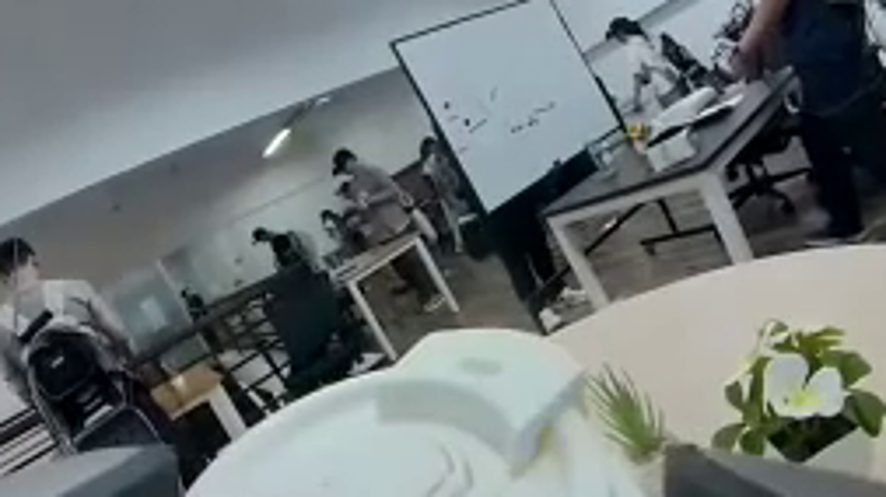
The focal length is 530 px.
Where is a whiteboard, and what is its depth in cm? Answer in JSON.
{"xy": [506, 82], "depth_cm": 248.0}
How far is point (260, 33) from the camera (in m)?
3.767
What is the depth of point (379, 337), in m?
3.574
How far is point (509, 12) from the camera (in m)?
2.616
